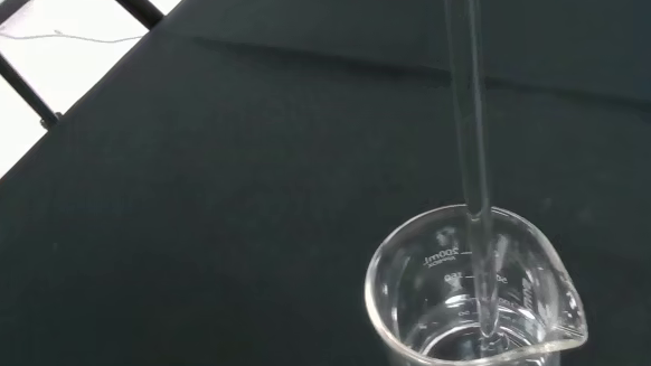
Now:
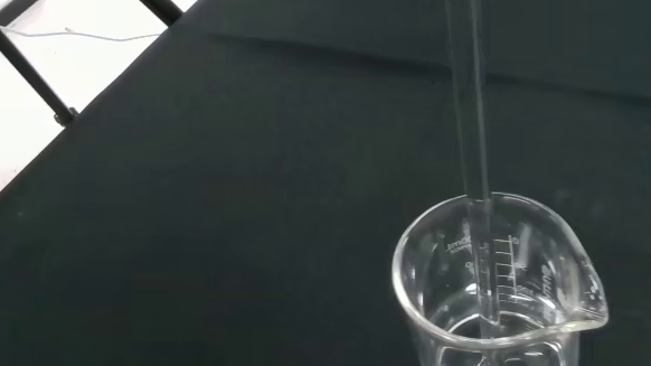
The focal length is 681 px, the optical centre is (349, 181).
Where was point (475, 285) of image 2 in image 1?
[458, 297]
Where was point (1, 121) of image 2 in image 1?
out of view
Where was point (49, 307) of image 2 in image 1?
[23, 321]
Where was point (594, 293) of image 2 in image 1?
[572, 310]
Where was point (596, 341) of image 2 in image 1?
[580, 354]
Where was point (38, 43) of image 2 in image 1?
[26, 45]
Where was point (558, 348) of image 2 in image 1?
[541, 362]
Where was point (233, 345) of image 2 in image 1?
[209, 360]
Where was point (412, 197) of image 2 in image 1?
[394, 205]
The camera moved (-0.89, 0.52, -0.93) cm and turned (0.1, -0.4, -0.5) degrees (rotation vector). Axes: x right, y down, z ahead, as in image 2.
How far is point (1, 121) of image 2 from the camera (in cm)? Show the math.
In image 1: out of view, so can't triangulate
Depth by eye ≈ 187.9 cm
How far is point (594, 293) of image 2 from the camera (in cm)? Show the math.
In image 1: (572, 310)
Lens distortion: small
With the camera's turn undone = (572, 310) rotated by (-0.1, 0.4, 0.5) degrees = (576, 313)
Parallax in y = 313 - 293 = 20 px
Pixels from centre = 313 - 181 = 132 px
Depth = (focal length · move down - pixels from centre · move ahead) / parallax = (681 · 0.52 - 132 · (-0.93)) / 20 = (354.12 - (-122.76)) / 20 = 476.88 / 20 = 23.8 cm
